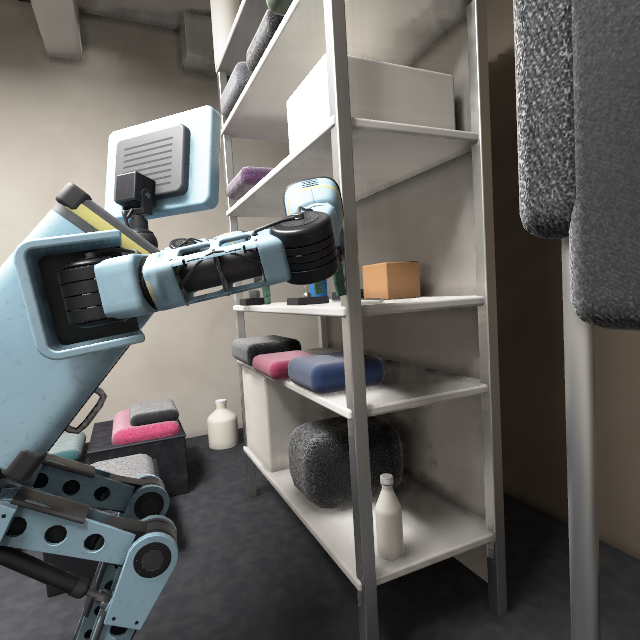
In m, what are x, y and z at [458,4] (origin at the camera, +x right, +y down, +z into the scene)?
(0.344, -0.783, 1.079)

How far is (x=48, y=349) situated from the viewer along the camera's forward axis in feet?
2.045

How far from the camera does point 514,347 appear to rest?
1.741 m

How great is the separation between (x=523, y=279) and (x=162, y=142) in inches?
53.59

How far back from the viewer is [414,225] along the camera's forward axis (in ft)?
4.592

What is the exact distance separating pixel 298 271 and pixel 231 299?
7.682ft

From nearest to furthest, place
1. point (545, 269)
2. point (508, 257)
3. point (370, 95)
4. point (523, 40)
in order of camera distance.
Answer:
1. point (523, 40)
2. point (370, 95)
3. point (545, 269)
4. point (508, 257)

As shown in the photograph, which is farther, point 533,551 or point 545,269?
point 545,269

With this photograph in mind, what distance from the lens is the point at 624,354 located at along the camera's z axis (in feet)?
4.451

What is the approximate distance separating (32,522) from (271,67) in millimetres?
1305

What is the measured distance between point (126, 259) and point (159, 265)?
48 millimetres

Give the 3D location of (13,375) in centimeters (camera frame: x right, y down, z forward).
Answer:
(-50.3, 9.1, 71.3)

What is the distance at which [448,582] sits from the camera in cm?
131.4

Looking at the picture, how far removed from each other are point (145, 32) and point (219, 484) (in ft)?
8.799

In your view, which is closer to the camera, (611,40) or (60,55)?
(611,40)

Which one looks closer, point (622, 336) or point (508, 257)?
point (622, 336)

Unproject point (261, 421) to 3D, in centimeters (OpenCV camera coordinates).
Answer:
(-22.7, 39.4, 168.8)

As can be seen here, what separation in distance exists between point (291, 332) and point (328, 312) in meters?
2.117

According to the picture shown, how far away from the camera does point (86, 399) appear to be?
0.780 meters

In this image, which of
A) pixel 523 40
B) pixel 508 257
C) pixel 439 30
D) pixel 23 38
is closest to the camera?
pixel 523 40

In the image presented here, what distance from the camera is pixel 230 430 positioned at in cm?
259.0

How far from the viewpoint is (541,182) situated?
56.2cm

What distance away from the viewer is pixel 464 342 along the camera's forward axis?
4.053ft
